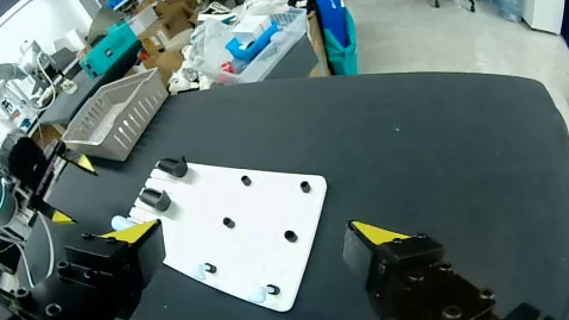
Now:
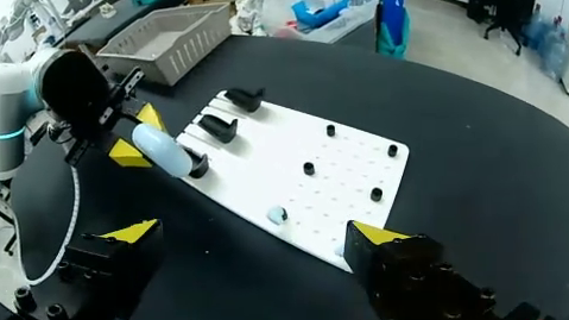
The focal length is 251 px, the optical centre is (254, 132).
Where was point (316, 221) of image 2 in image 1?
[241, 270]
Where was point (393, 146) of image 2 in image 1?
[305, 182]
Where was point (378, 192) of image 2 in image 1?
[290, 234]
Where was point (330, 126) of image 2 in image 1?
[244, 177]
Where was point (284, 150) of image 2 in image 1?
[208, 208]
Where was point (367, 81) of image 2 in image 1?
[284, 115]
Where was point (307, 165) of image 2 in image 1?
[225, 221]
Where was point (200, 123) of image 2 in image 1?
[140, 197]
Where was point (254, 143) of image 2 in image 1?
[185, 206]
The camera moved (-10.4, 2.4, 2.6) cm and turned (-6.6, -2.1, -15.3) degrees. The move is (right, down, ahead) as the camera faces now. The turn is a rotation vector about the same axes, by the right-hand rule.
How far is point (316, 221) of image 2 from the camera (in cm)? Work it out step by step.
Same point in image 1: (241, 270)
Lens distortion: too large to triangulate
Depth by eye ≈ 23.5 cm
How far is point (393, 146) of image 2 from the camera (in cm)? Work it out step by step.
Same point in image 1: (305, 182)
Lens distortion: too large to triangulate
Depth by eye ≈ 25.2 cm
